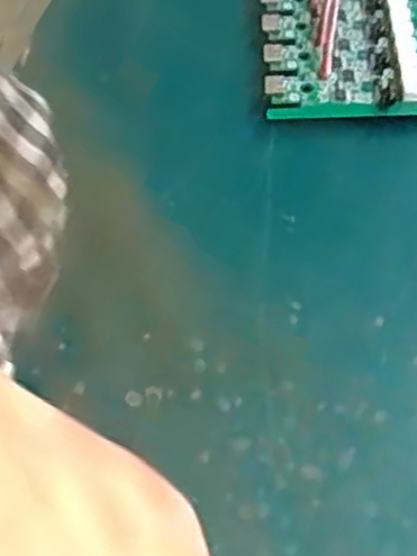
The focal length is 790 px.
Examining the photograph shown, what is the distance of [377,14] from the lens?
29.0cm

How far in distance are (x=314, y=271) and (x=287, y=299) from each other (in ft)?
0.04

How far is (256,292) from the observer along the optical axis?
0.826 ft

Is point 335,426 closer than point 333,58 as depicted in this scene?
Yes

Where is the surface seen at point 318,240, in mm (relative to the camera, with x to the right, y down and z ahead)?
(36, -12, 259)

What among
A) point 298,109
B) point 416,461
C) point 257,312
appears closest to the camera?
point 416,461

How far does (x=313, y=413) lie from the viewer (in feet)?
0.75

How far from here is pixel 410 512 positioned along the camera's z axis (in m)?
0.21

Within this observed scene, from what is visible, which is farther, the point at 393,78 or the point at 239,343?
the point at 393,78

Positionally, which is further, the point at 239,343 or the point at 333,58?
the point at 333,58

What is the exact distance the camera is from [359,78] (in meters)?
0.28

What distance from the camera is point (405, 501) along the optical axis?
0.22m

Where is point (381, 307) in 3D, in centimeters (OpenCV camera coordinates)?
(5.4, 0.9, 24.4)

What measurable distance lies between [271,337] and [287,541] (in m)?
0.06

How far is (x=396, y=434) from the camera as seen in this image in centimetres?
22.6

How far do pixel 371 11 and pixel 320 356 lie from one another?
0.459ft

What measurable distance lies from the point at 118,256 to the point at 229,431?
0.224 ft

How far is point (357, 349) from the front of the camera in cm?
23.9

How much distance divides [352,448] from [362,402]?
0.01 m

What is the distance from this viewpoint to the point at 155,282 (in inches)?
10.01

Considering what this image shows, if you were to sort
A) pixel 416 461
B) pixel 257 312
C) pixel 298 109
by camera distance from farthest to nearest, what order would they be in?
pixel 298 109 > pixel 257 312 > pixel 416 461

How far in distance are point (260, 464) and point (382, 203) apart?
9.6 centimetres

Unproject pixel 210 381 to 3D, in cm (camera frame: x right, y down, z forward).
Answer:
(0.1, 3.0, 23.7)
